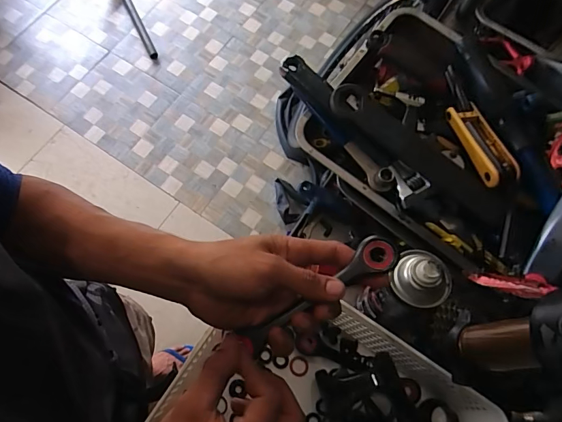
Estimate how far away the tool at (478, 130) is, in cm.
53.0
